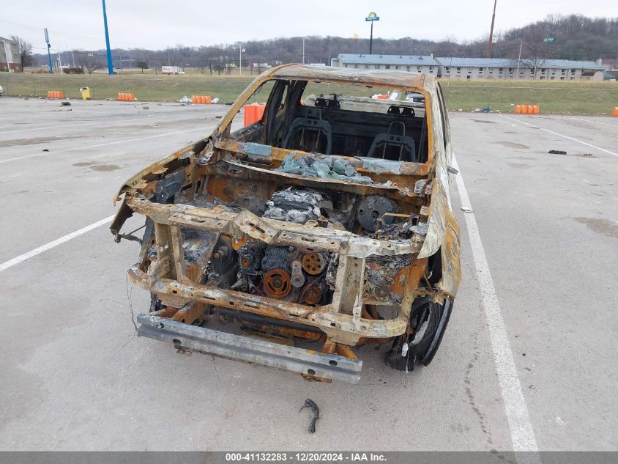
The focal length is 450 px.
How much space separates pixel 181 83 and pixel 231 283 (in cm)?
3811

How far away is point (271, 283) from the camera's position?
3.09 metres

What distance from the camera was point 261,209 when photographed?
4090 millimetres

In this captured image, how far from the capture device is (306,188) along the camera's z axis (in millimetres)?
4020

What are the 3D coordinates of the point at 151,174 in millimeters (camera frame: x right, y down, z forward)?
(-1173, -432, 3372)

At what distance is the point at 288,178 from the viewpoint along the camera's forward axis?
392 cm

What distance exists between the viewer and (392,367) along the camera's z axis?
10.4 feet

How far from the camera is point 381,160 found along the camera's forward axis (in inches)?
155

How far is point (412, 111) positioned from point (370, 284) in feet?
10.8

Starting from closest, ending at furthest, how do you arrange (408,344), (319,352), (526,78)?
1. (319,352)
2. (408,344)
3. (526,78)

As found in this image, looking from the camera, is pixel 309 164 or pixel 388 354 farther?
pixel 309 164

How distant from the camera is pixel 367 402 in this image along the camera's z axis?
292cm

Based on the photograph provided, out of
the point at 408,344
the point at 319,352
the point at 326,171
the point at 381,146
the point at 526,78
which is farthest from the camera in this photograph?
the point at 526,78

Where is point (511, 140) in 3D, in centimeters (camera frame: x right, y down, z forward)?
(691, -312, 1540)

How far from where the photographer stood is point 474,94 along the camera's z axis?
3486cm

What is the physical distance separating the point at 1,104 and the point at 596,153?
91.3 feet

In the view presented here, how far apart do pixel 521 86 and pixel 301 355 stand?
135 ft

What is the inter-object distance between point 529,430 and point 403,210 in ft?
5.94

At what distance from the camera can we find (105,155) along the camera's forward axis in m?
10.4

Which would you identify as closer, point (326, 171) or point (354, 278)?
point (354, 278)

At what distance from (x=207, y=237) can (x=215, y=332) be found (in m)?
0.88

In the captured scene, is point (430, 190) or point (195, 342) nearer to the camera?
point (195, 342)

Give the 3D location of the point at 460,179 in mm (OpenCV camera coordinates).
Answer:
(3060, -1047, 9091)
